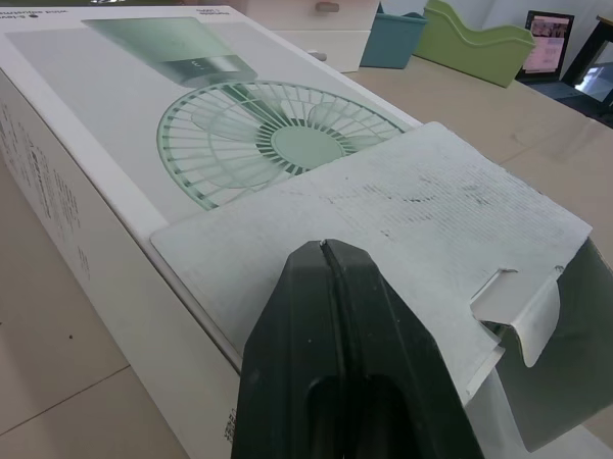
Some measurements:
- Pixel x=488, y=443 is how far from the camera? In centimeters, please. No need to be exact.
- 17 centimeters
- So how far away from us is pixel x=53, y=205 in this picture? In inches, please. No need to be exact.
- 7 inches
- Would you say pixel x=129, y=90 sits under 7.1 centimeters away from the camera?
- no
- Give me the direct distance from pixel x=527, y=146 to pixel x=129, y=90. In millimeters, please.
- 433 millimeters
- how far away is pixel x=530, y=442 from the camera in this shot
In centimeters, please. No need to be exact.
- 16 centimeters
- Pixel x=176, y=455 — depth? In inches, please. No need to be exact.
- 6 inches
